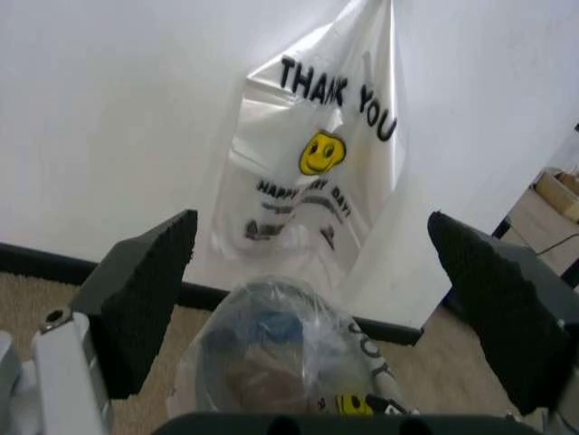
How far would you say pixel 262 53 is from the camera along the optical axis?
422 millimetres

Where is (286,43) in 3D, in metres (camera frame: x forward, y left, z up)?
(0.419, 0.002, 0.189)

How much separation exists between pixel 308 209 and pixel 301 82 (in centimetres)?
19.9

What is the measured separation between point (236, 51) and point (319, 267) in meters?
0.363

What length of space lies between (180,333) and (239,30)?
1.436 feet

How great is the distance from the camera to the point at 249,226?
1.652 ft

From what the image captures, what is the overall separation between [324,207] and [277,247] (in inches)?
4.40

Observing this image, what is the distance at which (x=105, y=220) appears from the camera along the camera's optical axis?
1.670 feet

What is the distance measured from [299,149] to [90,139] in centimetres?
32.1

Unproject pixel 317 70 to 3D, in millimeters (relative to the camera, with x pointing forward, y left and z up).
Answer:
(414, -42, 159)

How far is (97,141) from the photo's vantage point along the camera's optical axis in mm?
444

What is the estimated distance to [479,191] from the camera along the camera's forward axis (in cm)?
62.6

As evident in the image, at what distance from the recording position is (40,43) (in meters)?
0.375

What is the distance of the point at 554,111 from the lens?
1.835ft

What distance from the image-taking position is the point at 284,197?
0.488 metres

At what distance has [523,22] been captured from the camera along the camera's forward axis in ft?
1.533

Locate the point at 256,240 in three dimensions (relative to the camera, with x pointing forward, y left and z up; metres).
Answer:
(0.521, 0.056, -0.028)

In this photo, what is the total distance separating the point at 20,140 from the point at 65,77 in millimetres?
111
